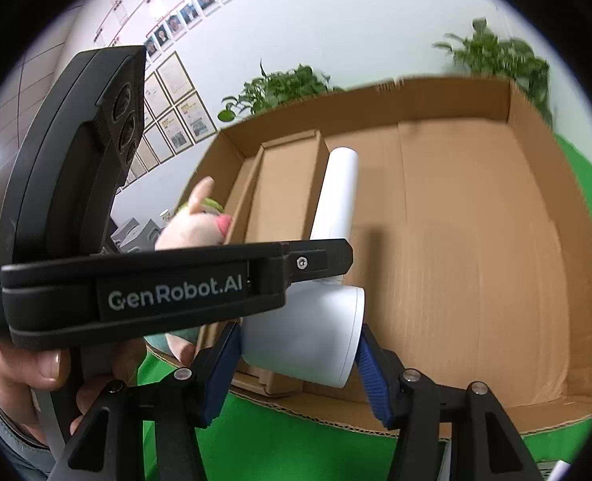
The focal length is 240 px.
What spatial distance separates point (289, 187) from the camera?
0.744ft

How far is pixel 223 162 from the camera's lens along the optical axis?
13.38 inches

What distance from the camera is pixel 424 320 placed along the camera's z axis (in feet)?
0.525

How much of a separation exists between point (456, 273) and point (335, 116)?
0.775ft

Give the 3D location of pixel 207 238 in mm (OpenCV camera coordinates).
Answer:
(-82, -2, 216)

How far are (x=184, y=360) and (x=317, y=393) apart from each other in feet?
0.366

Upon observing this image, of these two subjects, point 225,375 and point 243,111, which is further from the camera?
point 243,111

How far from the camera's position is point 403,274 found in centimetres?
18.5

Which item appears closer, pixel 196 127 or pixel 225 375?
pixel 225 375

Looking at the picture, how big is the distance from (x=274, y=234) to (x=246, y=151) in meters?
0.216

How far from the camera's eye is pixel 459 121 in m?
0.225

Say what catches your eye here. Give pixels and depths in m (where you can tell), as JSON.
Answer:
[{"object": "plants", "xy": [496, 58]}, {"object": "cardboard box", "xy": [473, 233], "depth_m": 0.171}, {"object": "white hair dryer", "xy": [335, 193], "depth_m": 0.158}]

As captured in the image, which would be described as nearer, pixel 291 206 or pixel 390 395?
pixel 390 395

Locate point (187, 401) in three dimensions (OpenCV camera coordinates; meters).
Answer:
(-0.036, 0.052, 0.062)

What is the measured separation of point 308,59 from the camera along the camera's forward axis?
0.795 meters

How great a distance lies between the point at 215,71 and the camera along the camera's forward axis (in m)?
0.909

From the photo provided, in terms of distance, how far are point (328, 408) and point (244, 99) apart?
3.328ft

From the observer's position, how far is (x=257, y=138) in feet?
1.126
